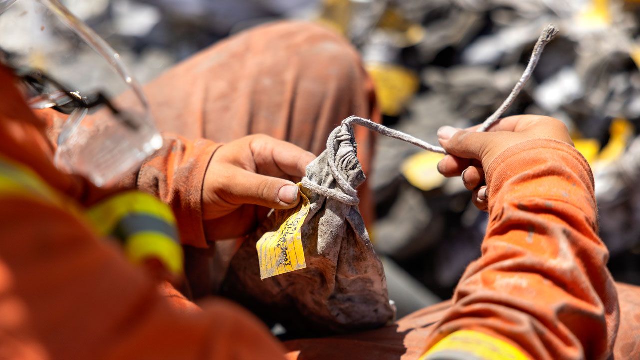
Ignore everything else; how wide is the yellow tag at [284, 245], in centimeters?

Maybe 4 cm.

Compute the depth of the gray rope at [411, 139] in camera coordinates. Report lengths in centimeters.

I'd say 52 cm.

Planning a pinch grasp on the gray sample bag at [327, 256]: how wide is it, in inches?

I'd put it at 5 in.

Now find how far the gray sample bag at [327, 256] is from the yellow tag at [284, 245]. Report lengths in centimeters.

It's about 4 cm.

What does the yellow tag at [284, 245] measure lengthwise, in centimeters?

Probably 7 cm.

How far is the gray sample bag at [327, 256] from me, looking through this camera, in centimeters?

I'd say 46 cm.

